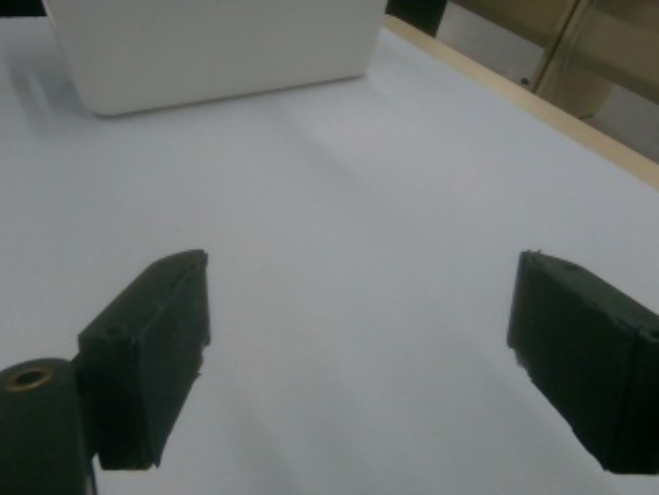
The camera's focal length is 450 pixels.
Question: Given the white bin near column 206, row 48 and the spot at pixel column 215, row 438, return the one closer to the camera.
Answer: spot at pixel column 215, row 438

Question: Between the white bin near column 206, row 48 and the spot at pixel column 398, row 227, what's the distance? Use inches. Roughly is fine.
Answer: 8

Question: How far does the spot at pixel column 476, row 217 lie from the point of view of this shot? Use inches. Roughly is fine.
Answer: 12

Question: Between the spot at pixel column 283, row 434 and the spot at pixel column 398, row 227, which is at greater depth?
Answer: spot at pixel column 398, row 227

